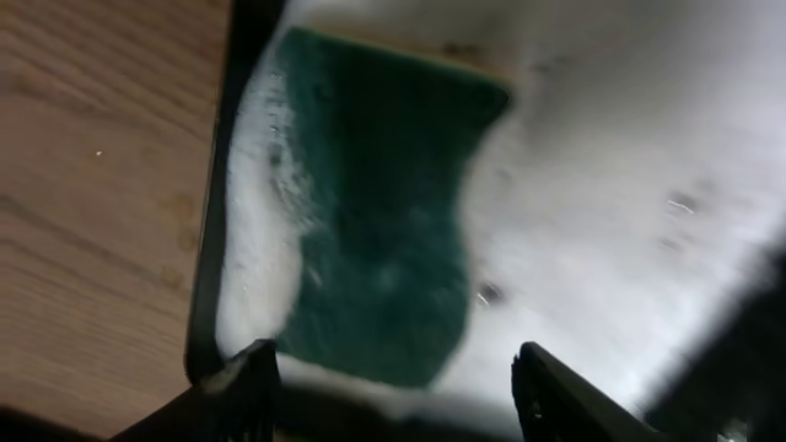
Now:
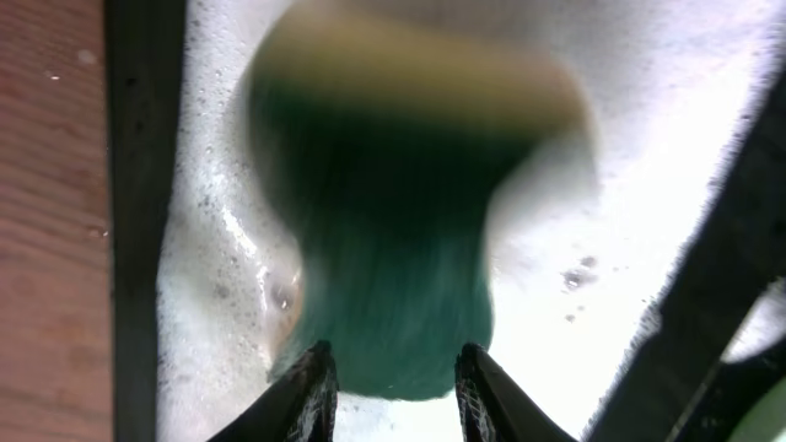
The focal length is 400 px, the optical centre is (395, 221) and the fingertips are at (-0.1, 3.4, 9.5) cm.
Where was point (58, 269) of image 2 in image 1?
[179, 143]
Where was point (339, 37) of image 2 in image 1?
out of view
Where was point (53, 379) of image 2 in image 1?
[162, 255]
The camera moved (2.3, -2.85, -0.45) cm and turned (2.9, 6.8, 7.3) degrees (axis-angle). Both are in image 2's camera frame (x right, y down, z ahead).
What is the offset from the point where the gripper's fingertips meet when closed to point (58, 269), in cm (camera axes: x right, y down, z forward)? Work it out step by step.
Same point in image 1: (179, 143)
Lens distortion: small
With the camera's turn undone = (179, 143) rotated by (-2.9, -6.8, -7.3) degrees = (107, 192)
Shift in y = 192 − 269 = -77 px
Pixels from centre = 192 − 221 = -29 px
Depth = (focal length × move down − pixels from centre × move ahead) / shift = (400 × (-2.85) − (-29) × (-0.45)) / (-77) = (-1140 − 13.05) / (-77) = -1153.05 / (-77) = 15.0 cm
Right of the camera ≈ -12.9 cm
Down from the camera ≈ 1.8 cm
From the fingertips = (right, down, depth) − fingertips = (-12.9, 1.8, 15.0) − (-0.1, 3.4, 9.5) = (-12.8, -1.6, 5.5) cm
Between the fingers? no
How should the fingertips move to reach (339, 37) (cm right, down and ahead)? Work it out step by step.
Same point in image 1: out of view, so can't triangulate
Estimated depth ≈ 11.9 cm
Right of the camera = (x − centre x) × depth / focal length = (339 − 395) × 11.9 / 400 = -1.7 cm
Down from the camera = (y − centre y) × depth / focal length = (37 − 221) × 11.9 / 400 = -5.5 cm
From the fingertips = (right, down, depth) − fingertips = (-1.7, -5.5, 11.9) − (-0.1, 3.4, 9.5) = (-1.6, -8.9, 2.4) cm
Between the fingers? no
